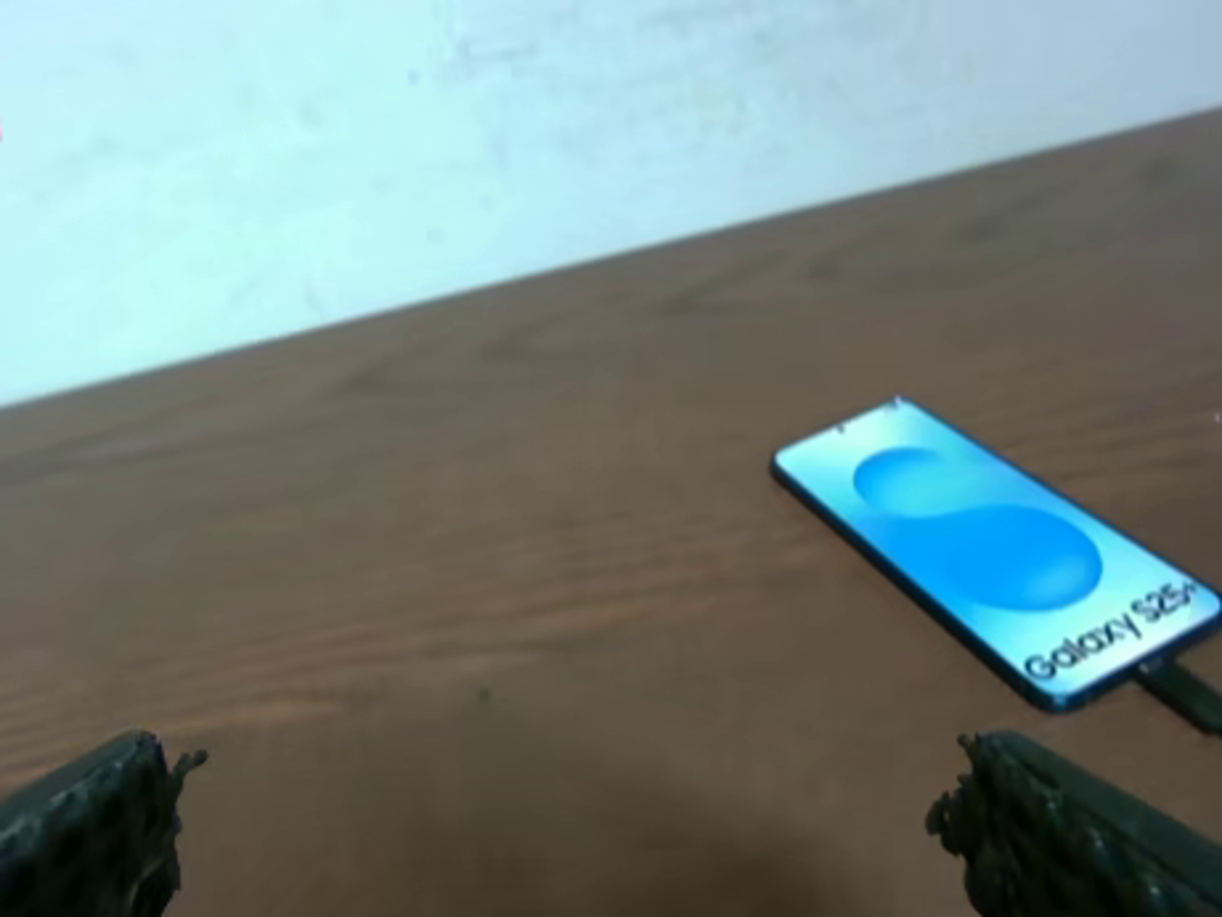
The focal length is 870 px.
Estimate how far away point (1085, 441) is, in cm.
35.7
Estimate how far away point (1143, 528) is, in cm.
31.3
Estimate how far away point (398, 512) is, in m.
0.399
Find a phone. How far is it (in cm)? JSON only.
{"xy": [1069, 608], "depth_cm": 27.9}
